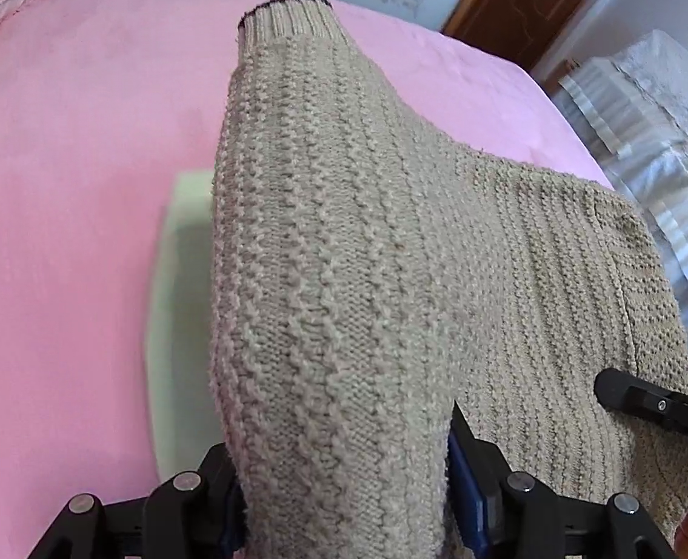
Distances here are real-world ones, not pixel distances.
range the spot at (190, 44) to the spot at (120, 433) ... 21.8 inches.
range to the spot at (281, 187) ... 3.3 inches.
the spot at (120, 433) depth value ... 8.2 inches.
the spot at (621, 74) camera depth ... 41.4 inches.
